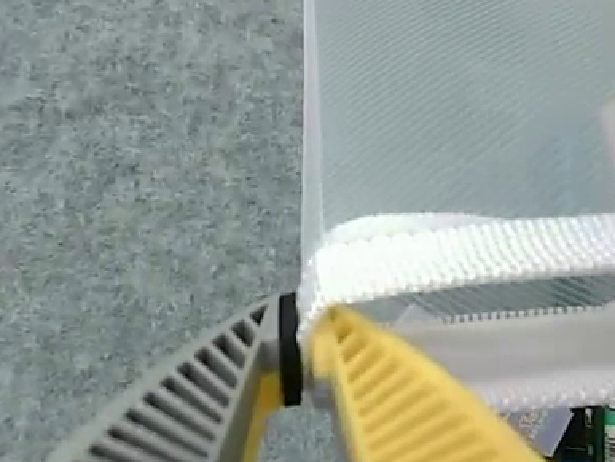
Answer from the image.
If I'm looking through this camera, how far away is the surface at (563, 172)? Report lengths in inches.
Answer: 8.3 inches.
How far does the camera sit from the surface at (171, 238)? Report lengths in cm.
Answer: 23.0 centimetres.
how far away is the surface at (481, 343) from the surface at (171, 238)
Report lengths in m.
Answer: 0.125 metres.
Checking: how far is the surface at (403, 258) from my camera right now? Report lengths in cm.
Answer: 11.5 centimetres.
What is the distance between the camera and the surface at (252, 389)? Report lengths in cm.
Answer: 10.6 centimetres.
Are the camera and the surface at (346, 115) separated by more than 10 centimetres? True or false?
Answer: True.
